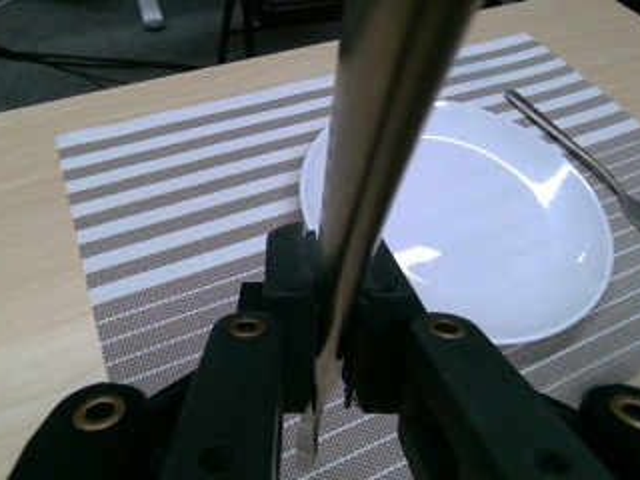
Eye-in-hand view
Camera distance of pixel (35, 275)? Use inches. 9.7 in.
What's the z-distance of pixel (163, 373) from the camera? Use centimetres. 22.3 cm.
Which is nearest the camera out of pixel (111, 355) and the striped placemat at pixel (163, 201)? Pixel (111, 355).
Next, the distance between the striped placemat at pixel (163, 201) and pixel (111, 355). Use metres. 0.107 m.
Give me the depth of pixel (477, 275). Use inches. 10.8 in.
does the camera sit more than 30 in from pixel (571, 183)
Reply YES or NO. NO.
